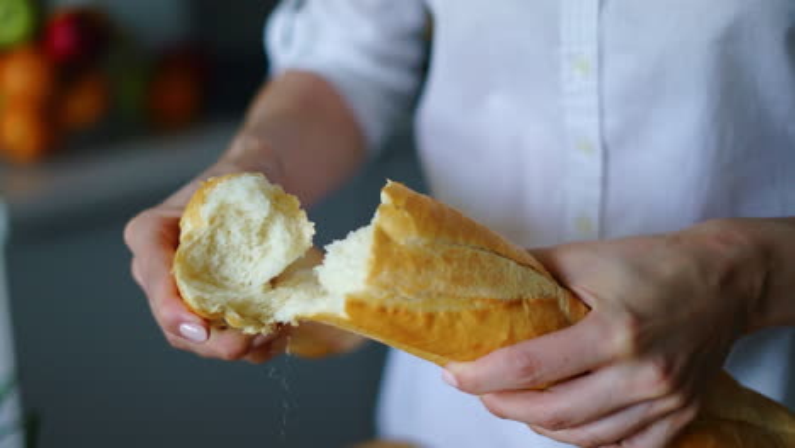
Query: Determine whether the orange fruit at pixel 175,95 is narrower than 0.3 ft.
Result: Yes
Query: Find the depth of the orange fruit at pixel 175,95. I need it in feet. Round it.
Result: 4
